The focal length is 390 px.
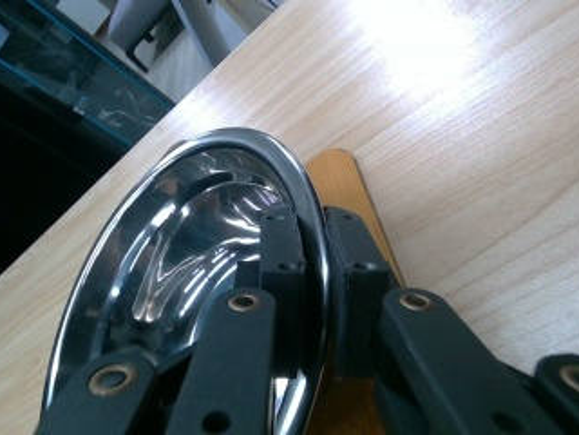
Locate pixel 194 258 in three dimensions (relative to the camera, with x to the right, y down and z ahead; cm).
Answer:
(-4.6, 2.0, 18.9)

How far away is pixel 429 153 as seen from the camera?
0.15 m

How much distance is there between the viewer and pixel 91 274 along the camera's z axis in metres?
0.19

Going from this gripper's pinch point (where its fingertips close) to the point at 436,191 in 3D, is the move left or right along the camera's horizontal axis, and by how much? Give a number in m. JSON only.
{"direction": "right", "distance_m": 0.047}

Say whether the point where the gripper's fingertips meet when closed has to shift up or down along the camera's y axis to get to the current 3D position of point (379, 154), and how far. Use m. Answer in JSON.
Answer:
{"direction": "up", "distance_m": 0.033}

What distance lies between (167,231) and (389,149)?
0.11 m

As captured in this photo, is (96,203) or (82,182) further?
(82,182)

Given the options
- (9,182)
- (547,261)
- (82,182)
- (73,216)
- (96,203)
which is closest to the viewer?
(547,261)

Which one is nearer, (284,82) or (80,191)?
(284,82)

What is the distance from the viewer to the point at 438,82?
0.534ft

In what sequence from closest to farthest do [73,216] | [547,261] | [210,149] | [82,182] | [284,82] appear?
[547,261] < [210,149] < [284,82] < [73,216] < [82,182]

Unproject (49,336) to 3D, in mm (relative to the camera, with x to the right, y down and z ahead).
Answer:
(-190, 94, 303)

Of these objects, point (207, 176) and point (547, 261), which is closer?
point (547, 261)

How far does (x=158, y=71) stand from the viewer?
2.44m

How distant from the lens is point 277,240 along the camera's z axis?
9.1 centimetres

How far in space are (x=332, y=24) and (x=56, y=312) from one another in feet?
0.99

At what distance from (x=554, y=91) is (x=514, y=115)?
0.01m

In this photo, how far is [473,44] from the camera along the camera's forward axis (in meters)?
0.16

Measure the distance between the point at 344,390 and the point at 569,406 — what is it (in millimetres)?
53

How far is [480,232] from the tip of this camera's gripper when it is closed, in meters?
0.06

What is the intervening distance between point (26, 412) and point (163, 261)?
0.19 meters

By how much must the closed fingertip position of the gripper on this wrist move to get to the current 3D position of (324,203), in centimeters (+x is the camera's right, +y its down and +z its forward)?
(1.0, -1.2, 5.5)

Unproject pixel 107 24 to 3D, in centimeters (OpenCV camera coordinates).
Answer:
(-138.3, -146.7, 292.2)

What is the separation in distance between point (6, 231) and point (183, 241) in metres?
1.39

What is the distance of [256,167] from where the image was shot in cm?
16.3

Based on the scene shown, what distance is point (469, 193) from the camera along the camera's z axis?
0.13m

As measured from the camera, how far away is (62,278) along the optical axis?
343mm
